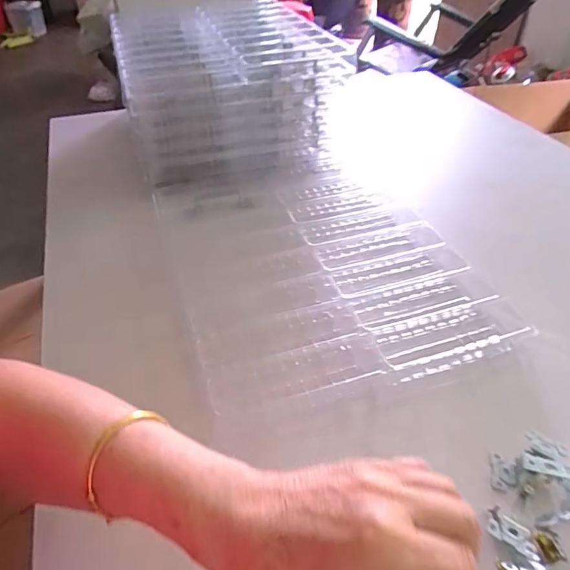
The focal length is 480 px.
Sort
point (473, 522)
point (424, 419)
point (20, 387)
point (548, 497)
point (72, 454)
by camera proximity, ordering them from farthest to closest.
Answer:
point (424, 419) → point (548, 497) → point (20, 387) → point (72, 454) → point (473, 522)

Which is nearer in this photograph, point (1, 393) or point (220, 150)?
point (1, 393)

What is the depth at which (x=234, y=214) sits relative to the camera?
706 mm

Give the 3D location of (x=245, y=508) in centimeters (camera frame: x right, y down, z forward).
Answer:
(-2.0, 11.4, 24.4)

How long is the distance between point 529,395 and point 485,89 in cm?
235.2

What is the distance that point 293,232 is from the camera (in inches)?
25.79

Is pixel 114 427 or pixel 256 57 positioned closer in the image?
pixel 114 427

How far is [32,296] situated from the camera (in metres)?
0.946

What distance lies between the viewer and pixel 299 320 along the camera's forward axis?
530 mm

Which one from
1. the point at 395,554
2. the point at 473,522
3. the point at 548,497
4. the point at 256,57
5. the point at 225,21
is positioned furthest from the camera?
the point at 225,21

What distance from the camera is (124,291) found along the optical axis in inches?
23.17

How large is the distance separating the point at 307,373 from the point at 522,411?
0.215 m

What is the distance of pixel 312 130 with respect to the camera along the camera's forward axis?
793 mm

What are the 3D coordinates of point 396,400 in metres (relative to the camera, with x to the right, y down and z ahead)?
(0.107, 0.111, 0.458)

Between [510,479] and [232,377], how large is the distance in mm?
261

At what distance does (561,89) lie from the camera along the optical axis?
7.704 ft

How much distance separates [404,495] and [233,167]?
0.632 meters

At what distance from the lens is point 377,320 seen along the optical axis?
1.785 ft

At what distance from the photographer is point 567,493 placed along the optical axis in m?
0.385

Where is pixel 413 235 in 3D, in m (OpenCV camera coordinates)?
(0.173, -0.066, 0.639)

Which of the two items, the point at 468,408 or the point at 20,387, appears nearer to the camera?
the point at 20,387

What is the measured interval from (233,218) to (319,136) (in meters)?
0.224

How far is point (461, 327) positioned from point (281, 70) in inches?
18.05
